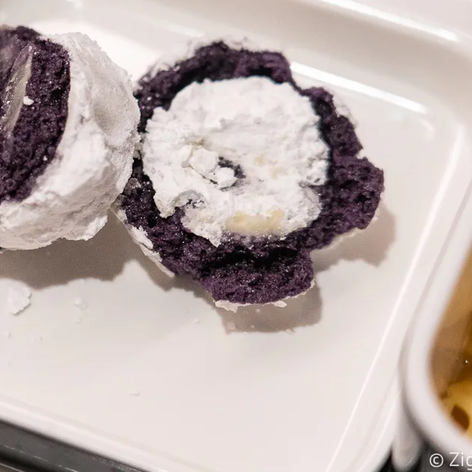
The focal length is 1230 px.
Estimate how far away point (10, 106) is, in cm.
20.7
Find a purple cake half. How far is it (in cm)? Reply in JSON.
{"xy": [243, 175], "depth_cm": 21.5}
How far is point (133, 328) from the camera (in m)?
0.220
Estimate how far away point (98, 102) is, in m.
0.204
